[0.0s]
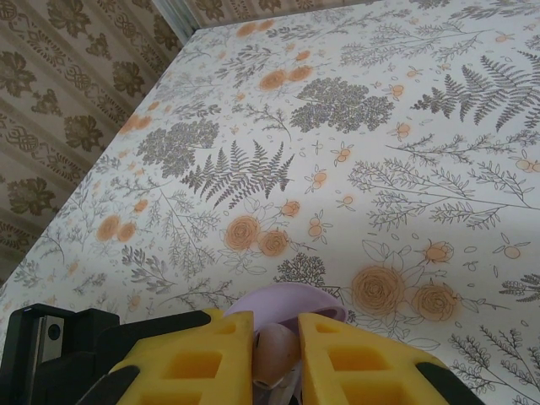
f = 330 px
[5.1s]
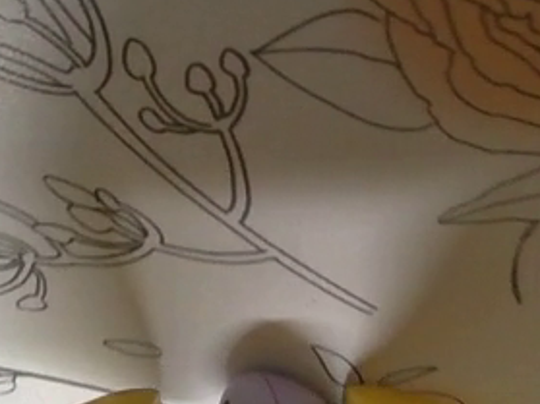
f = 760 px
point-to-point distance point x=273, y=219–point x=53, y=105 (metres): 0.023
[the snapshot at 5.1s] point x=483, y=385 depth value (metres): 0.091
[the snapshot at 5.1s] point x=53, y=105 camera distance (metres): 0.065
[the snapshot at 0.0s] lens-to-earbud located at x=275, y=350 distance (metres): 0.090
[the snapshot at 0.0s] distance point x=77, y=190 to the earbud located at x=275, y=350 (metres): 0.549
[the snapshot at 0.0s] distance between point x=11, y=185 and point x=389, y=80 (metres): 0.587
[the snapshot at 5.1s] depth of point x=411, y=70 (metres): 0.060
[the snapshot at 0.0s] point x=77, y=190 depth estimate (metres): 0.533
